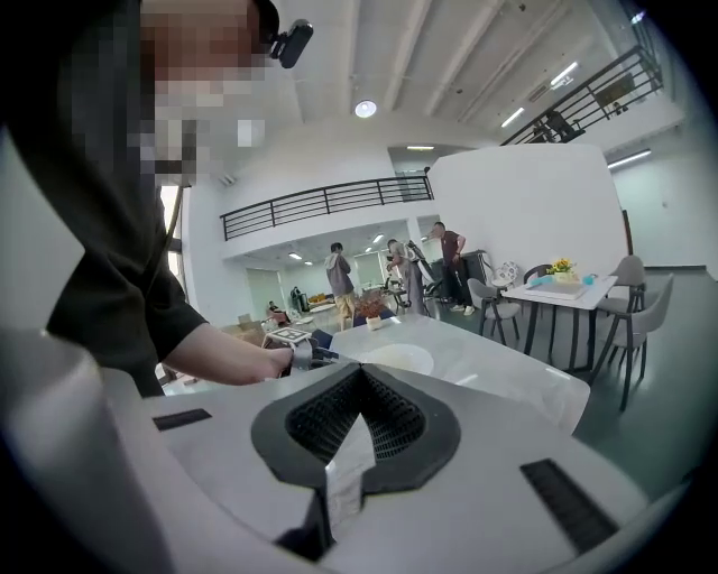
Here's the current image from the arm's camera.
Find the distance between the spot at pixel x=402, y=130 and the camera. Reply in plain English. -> About 4.20 m.
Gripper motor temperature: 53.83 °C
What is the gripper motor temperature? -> The gripper motor temperature is 53.83 °C.
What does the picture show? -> A fisheye view over a grey gripper shows a person in dark clothing close by at the left, a white table ahead, and several people standing in the background of a large room.
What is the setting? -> It is a large, white-walled indoor hall with tables, chairs and an upper level with black railings.
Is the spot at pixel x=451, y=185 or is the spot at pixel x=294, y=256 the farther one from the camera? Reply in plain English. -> I'd go with the spot at pixel x=294, y=256.
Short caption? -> Gripper view of a bright, open hall
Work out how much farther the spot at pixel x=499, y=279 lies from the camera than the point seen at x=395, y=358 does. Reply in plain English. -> by 2.24 m
